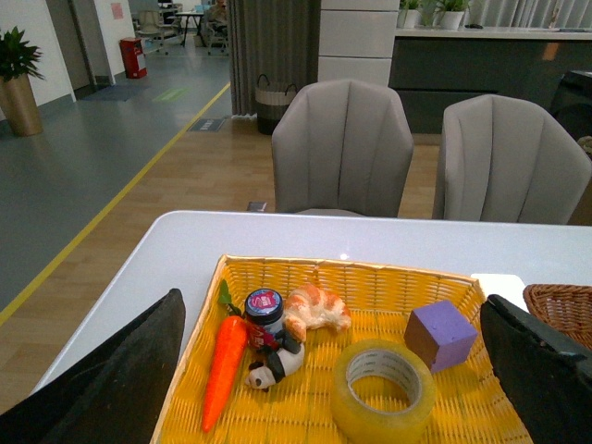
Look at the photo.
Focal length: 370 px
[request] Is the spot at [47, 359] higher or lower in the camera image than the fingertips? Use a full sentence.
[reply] The spot at [47, 359] is lower in the camera image.
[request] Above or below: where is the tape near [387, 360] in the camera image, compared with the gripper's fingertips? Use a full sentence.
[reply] In the camera image, the tape near [387, 360] is below the gripper's fingertips.
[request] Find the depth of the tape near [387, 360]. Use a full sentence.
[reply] The tape appears at a camera distance of 42.7 cm.
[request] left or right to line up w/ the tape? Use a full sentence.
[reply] The lateral correction needed for the tape is to the right.
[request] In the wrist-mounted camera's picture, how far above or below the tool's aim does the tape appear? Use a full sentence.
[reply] Measured in the wrist cam image, the tape's vertical distance from the end effector's aim line is 27.9 cm down.
